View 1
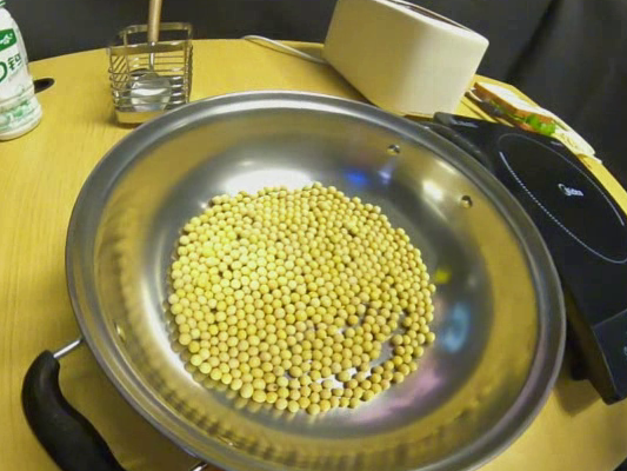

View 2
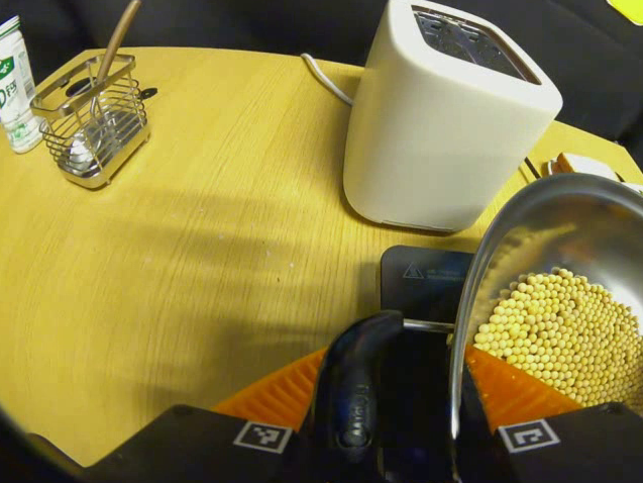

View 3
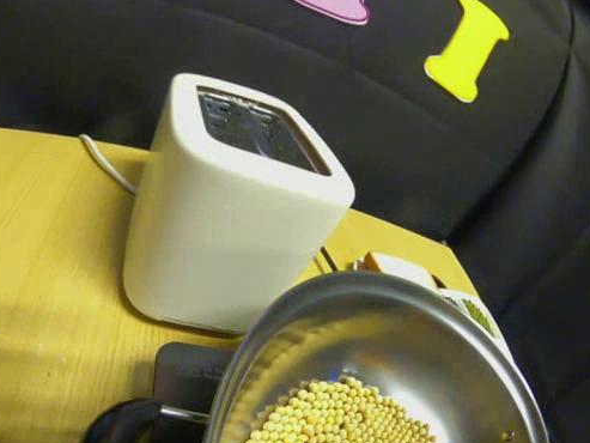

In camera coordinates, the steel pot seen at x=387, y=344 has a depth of 26cm.
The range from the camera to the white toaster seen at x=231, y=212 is 21cm.
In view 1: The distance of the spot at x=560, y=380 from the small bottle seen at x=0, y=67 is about 59cm.
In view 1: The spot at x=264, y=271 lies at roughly 22cm from the camera.
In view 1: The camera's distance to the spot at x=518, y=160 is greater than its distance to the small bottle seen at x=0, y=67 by 14cm.
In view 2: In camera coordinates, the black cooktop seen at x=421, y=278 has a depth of 19cm.
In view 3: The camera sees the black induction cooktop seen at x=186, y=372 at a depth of 19cm.
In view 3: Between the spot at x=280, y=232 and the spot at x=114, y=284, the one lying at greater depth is the spot at x=114, y=284.
